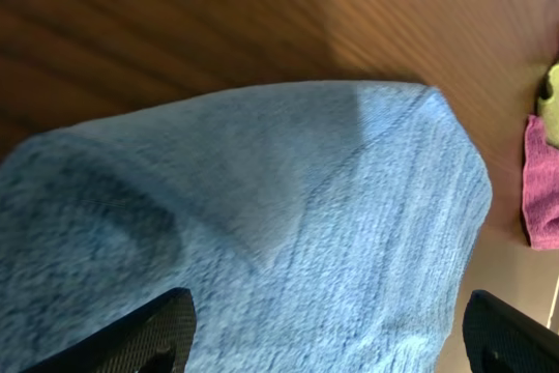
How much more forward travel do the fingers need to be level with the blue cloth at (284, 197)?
5.0 cm
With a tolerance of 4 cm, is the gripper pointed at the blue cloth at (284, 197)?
yes
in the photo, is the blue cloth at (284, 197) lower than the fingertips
no
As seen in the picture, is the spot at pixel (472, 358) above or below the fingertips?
below
